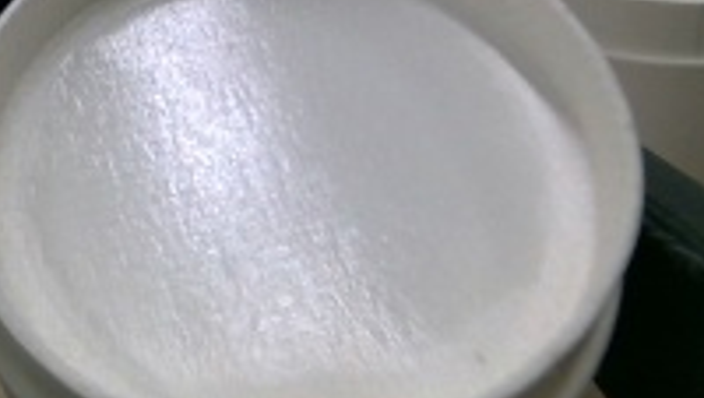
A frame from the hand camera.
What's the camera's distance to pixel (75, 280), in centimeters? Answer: 6.6
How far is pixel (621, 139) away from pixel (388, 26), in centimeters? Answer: 2.6
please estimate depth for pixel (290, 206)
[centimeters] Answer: 7.3
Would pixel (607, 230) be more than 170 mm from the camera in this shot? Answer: No
